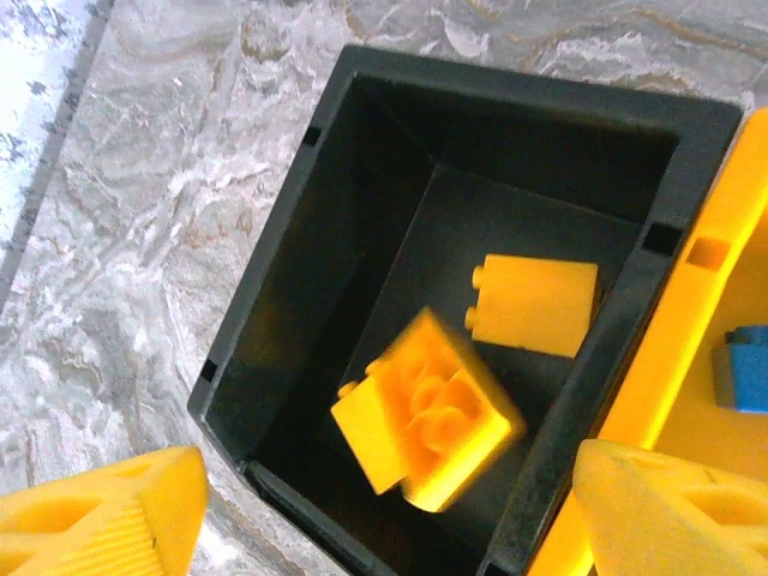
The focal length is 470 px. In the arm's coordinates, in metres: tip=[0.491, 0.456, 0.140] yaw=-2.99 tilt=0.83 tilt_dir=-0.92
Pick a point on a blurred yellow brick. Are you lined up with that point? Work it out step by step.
Blurred yellow brick: at (426, 408)
Where the gripper would land if it went straight down: (485, 445)
Offset right in the image ≈ -0.021 m
Offset up in the image ≈ 0.011 m
Image right, in the arm's axes = (cos(yaw), sin(yaw)) = (cos(-2.99), sin(-2.99)) = (-0.989, -0.151)
Image up, in the arm's axes = (-sin(yaw), cos(yaw)) = (0.151, -0.989)
Move = offset right × image right + offset up × image up = -0.021 × (-0.989, -0.151) + 0.011 × (0.151, -0.989) = (0.022, -0.008) m
New position = tip + move = (0.491, 0.456) + (0.022, -0.008) = (0.513, 0.448) m
Length of the move = √(0.022² + (-0.008)²) = 0.023 m
Lined up (within 0.02 m)? 0.023 ≥ 0.02, so no
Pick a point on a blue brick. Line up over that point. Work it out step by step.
Blue brick: at (742, 366)
Where the gripper would land if it went straight down: (485, 445)
Offset right in the image ≈ 0.074 m
Offset up in the image ≈ 0.021 m
Image right, in the arm's axes = (cos(yaw), sin(yaw)) = (cos(-2.99), sin(-2.99)) = (-0.989, -0.151)
Image up, in the arm's axes = (-sin(yaw), cos(yaw)) = (0.151, -0.989)
Move = offset right × image right + offset up × image up = 0.074 × (-0.989, -0.151) + 0.021 × (0.151, -0.989) = (-0.070, -0.032) m
New position = tip + move = (0.491, 0.456) + (-0.070, -0.032) = (0.421, 0.424) m
Length of the move = √((-0.070)² + (-0.032)²) = 0.077 m
Lined up before moving (within 0.02 m)? 0.077 ≥ 0.02, so no
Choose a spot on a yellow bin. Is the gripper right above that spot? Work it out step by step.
Yellow bin: at (690, 324)
Where the gripper would land if it went straight down: (485, 445)
Offset right in the image ≈ 0.058 m
Offset up in the image ≈ 0.027 m
Image right, in the arm's axes = (cos(yaw), sin(yaw)) = (cos(-2.99), sin(-2.99)) = (-0.989, -0.151)
Image up, in the arm's axes = (-sin(yaw), cos(yaw)) = (0.151, -0.989)
Move = offset right × image right + offset up × image up = 0.058 × (-0.989, -0.151) + 0.027 × (0.151, -0.989) = (-0.053, -0.035) m
New position = tip + move = (0.491, 0.456) + (-0.053, -0.035) = (0.438, 0.421) m
Length of the move = √((-0.053)² + (-0.035)²) = 0.064 m
Lined up (within 0.02 m)? 0.064 ≥ 0.02, so no
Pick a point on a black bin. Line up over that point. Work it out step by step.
Black bin: at (318, 276)
Where the gripper would land if it went straight down: (485, 445)
Offset right in the image ≈ -0.061 m
Offset up in the image ≈ 0.064 m
Image right, in the arm's axes = (cos(yaw), sin(yaw)) = (cos(-2.99), sin(-2.99)) = (-0.989, -0.151)
Image up, in the arm's axes = (-sin(yaw), cos(yaw)) = (0.151, -0.989)
Move = offset right × image right + offset up × image up = -0.061 × (-0.989, -0.151) + 0.064 × (0.151, -0.989) = (0.070, -0.054) m
New position = tip + move = (0.491, 0.456) + (0.070, -0.054) = (0.561, 0.402) m
Length of the move = √(0.070² + (-0.054)²) = 0.088 m
Lined up before moving (within 0.02 m)? 0.088 ≥ 0.02, so no
